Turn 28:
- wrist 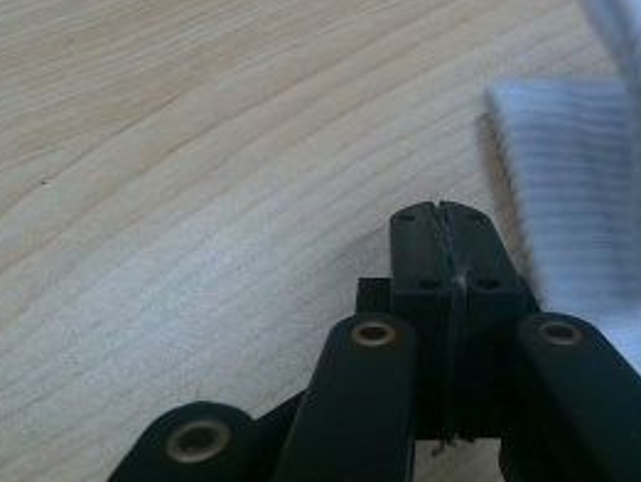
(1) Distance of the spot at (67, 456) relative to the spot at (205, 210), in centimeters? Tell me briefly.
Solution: Taking depth into account, the spot at (205, 210) and the spot at (67, 456) are 5.5 centimetres apart.
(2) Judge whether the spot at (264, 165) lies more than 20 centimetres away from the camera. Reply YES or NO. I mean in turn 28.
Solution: NO
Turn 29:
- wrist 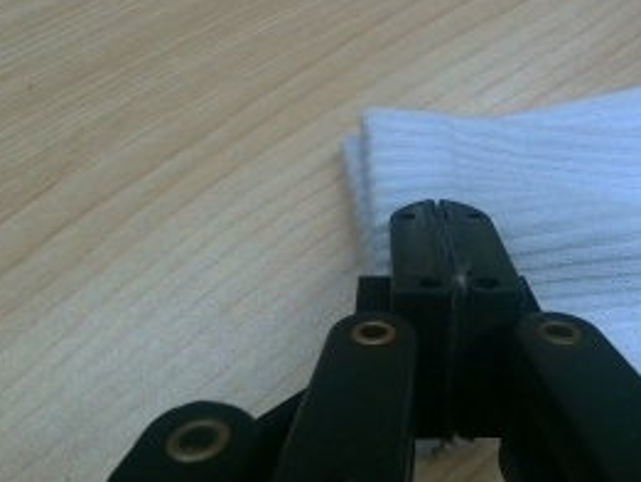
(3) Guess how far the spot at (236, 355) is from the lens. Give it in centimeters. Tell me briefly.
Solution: From the viewpoint of this photo, the spot at (236, 355) is 11.9 centimetres away.
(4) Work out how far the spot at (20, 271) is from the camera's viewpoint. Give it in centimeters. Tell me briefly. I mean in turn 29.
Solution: In camera coordinates, the spot at (20, 271) has a depth of 13.7 centimetres.
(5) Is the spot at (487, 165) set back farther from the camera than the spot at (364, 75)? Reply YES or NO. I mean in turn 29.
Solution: NO
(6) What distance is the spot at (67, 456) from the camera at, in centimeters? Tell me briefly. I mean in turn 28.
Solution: The range from the camera to the spot at (67, 456) is 10.6 centimetres.
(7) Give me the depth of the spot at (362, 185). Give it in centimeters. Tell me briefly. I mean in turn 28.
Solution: Seen from the camera, the spot at (362, 185) lies at a depth of 12.1 centimetres.
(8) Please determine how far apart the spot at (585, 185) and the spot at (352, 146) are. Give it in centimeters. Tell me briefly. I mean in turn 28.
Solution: The distance separating the spot at (585, 185) and the spot at (352, 146) is roughly 5.4 centimetres.
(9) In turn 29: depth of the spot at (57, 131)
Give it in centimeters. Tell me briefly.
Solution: The distance from the camera to the spot at (57, 131) is 15.4 centimetres.
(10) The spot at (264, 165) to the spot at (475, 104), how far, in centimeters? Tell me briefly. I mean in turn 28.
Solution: Going straight from the spot at (264, 165) to the spot at (475, 104) covers 5.3 centimetres.
